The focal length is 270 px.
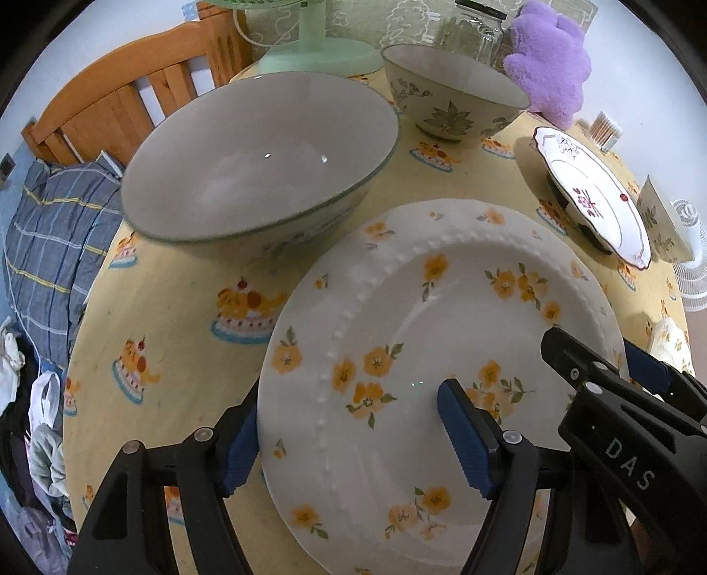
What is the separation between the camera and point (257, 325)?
0.436 feet

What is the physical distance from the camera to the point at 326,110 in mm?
114

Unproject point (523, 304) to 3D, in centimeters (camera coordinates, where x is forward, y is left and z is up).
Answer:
(13.0, -9.3, 0.3)

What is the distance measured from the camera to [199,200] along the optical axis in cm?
11.9

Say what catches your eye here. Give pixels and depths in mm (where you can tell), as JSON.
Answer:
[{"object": "wooden chair", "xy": [119, 88]}, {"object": "red-trimmed plate", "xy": [592, 194]}, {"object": "leaf-patterned bowl", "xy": [450, 97], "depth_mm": 127}, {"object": "large grey bowl", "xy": [261, 159]}]

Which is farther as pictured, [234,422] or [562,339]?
[562,339]

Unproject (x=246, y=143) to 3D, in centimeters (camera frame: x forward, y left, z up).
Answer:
(12.6, 6.3, 9.5)

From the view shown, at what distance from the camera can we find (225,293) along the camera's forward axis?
137mm

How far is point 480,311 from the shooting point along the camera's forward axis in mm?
130

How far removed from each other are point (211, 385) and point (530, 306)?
17.6 cm

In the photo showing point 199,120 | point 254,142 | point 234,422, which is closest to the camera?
point 234,422

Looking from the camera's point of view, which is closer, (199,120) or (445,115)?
(199,120)

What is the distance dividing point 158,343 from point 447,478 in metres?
0.169

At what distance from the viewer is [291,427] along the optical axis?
8.9 cm

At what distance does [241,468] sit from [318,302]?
6.6 cm

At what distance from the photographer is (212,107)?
104 millimetres

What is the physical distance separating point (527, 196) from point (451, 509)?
23.3 centimetres

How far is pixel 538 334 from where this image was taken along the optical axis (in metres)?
0.128
